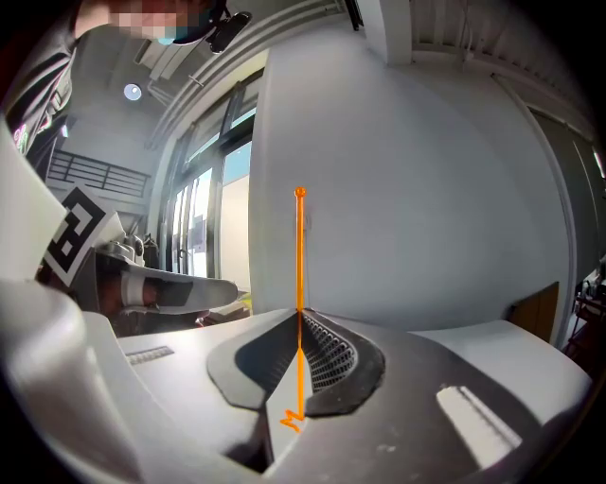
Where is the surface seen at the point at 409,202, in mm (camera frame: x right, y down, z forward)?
(469, -163, 542)

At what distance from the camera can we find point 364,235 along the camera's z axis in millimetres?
621

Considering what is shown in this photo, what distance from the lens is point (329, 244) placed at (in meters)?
0.687

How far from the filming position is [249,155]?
1451 mm

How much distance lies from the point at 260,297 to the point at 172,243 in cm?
255.9

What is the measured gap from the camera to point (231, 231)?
4.711 ft

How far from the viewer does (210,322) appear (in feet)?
2.081

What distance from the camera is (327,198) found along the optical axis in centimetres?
70.9

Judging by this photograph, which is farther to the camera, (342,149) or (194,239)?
(194,239)

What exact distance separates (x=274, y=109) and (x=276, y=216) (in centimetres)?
95.4

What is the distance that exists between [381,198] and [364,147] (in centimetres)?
29.2

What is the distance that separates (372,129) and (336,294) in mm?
890

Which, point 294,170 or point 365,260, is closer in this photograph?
point 365,260

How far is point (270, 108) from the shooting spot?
95.0 cm

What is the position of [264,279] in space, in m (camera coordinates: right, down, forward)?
(-0.233, 0.239, 0.824)

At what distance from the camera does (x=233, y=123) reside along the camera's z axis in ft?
5.753

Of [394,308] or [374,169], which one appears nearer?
[394,308]
